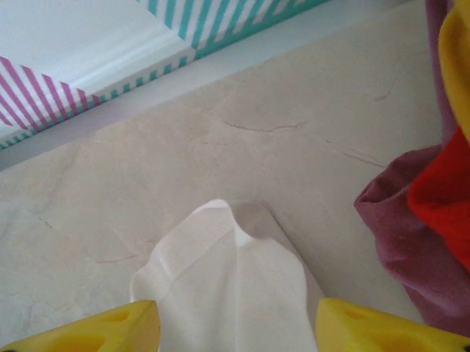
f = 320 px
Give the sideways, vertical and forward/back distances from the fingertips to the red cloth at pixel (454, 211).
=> Shift 2.5 inches right, 1.1 inches up and 0.5 inches forward.
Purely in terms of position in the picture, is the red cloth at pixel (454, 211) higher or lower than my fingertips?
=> The red cloth at pixel (454, 211) is higher in the picture.
